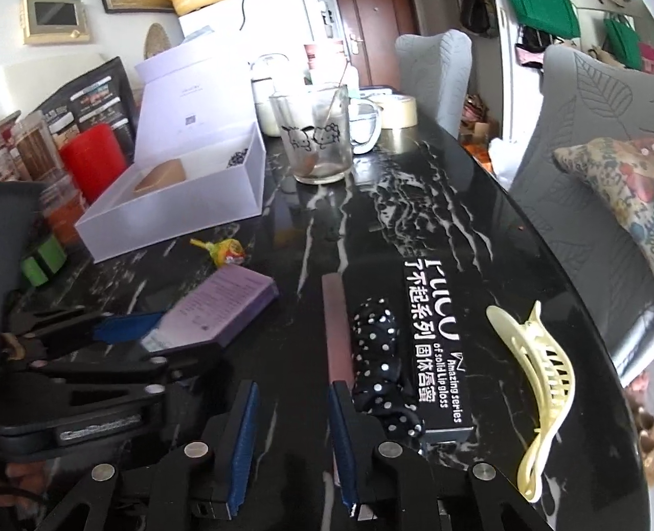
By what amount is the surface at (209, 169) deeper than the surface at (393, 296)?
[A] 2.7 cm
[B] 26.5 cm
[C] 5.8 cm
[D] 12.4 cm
B
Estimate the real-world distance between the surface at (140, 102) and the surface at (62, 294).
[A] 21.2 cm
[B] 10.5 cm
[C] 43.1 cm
C
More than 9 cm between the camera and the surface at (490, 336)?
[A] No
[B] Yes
B
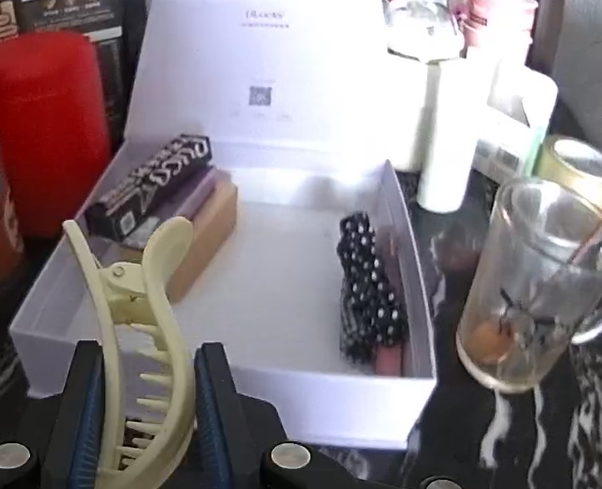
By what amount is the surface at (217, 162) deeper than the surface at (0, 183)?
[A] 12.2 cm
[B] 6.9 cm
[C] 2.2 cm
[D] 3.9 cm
A
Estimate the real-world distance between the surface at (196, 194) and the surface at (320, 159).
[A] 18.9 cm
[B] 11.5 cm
B
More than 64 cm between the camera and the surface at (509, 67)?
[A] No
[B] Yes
A
